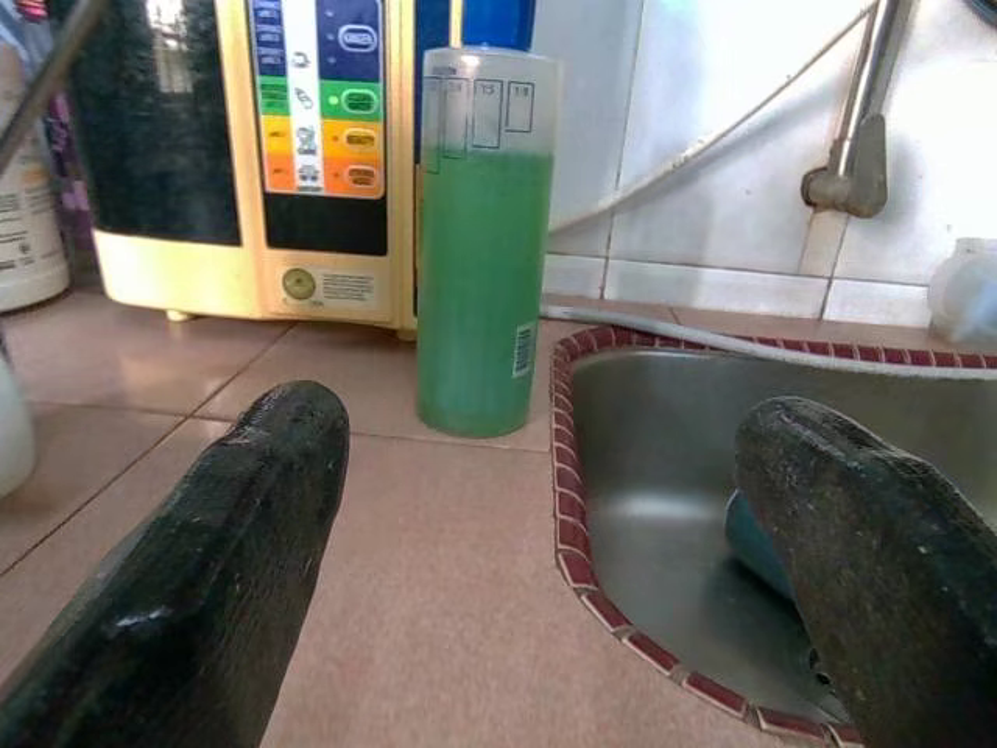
### Grasp planning: width of the green liquid bottle at (489, 100)? In inches, please. No need to be exact. Don't use digits.
two inches

### Estimate the actual length of the green liquid bottle at (489, 100). In inches, please. No need to be exact. Don't use digits.
seven inches

